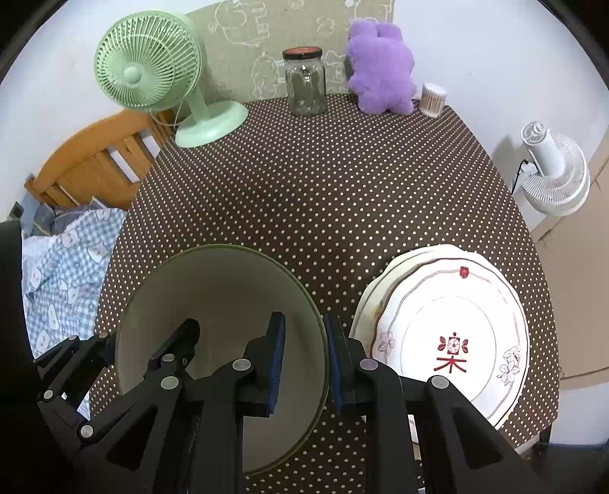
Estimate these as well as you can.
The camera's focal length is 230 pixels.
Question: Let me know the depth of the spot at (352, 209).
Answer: 289 millimeters

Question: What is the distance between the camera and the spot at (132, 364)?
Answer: 104 millimeters

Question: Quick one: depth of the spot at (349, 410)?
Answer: 65 millimeters

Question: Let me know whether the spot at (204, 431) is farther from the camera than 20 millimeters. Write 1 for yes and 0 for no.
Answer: 1

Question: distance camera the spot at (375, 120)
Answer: 381 millimeters

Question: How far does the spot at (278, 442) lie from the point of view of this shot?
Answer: 86 millimeters

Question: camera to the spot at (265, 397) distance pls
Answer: 66 millimeters

